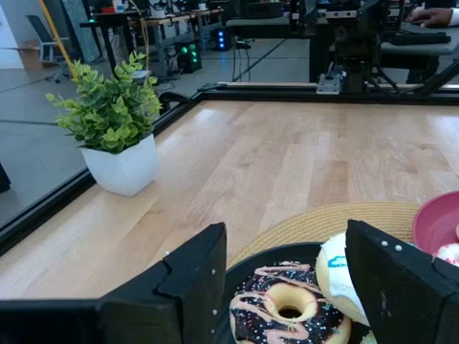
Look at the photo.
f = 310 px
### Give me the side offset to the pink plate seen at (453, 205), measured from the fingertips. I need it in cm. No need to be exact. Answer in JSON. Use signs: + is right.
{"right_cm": 20}

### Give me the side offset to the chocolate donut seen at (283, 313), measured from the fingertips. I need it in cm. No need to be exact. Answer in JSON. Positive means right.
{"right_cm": 1}

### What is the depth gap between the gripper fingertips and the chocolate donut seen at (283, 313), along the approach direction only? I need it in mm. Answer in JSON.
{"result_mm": 83}

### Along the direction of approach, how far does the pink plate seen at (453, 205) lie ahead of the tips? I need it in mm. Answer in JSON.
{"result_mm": 204}

